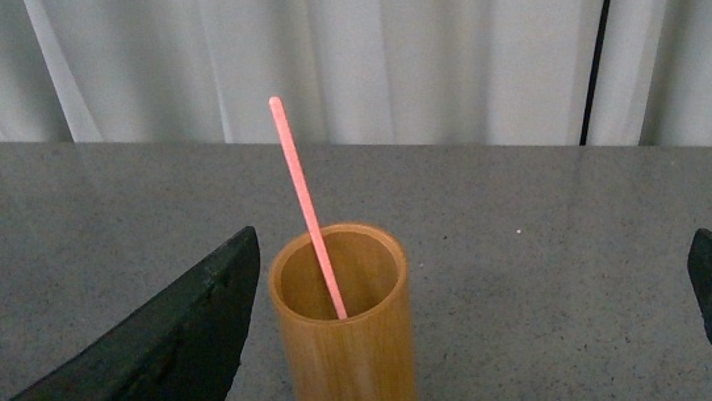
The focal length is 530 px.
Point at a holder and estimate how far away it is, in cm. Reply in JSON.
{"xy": [343, 355], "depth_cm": 26.5}
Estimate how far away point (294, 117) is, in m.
0.664
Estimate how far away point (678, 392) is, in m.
0.358
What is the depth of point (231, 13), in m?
0.572
